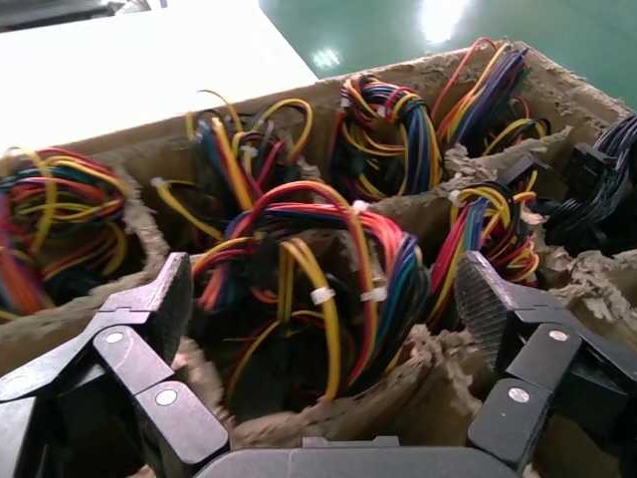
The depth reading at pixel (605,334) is 21.3 centimetres.
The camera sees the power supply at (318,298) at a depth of 15.3 centimetres.
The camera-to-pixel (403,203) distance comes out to 23.8 centimetres.
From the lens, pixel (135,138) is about 23.1 centimetres away.
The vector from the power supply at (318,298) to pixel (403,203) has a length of 10.4 centimetres.
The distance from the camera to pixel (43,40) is 76.9 centimetres.
